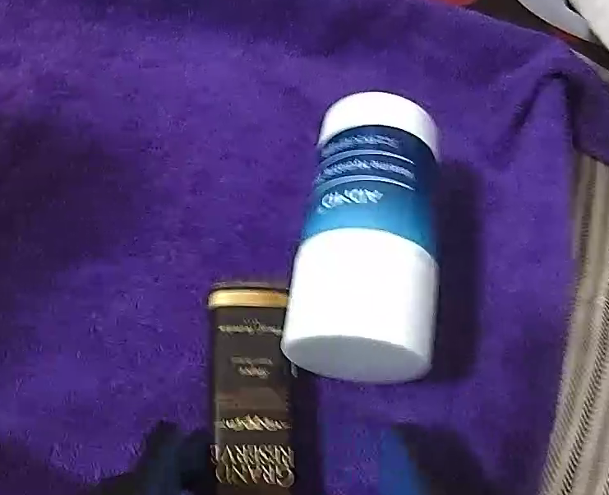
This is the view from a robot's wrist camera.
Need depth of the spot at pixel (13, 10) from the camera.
20.1 cm
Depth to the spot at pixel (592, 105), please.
16.3 cm
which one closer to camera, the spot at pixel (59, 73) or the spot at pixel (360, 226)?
the spot at pixel (360, 226)
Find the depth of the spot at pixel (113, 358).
13.3 cm
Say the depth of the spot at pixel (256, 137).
17.5 cm
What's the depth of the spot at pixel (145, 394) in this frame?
12.9 cm
